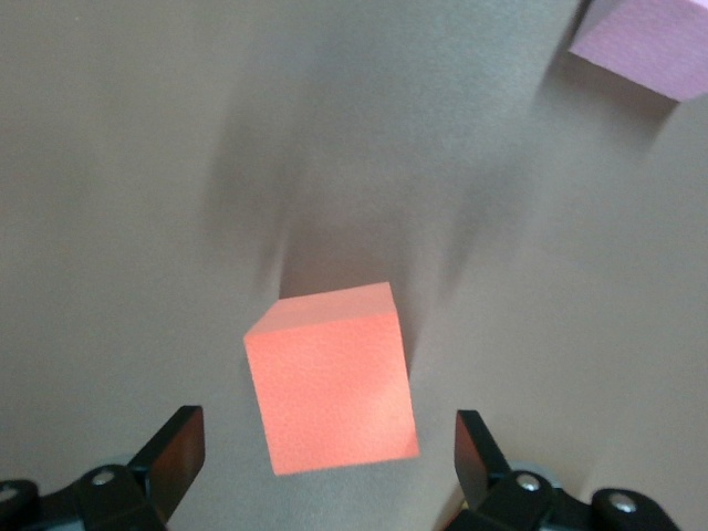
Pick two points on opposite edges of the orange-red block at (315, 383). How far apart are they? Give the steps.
Real span ≈ 6.0 cm
Edges: (256, 393), (406, 368)
Apparent span = √((406 - 256)² + (393 - 368)²) = 152 px
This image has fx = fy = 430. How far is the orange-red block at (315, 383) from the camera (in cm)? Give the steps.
Depth = focal length · real span / apparent span = 430 · 6.0 / 152 = 17.0 cm
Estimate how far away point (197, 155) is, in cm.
21.6
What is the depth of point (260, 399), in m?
0.169
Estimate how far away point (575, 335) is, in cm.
22.1
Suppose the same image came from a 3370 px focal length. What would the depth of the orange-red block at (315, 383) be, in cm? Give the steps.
Depth = focal length · real span / apparent span = 3370 · 6.0 / 152 = 133.0 cm
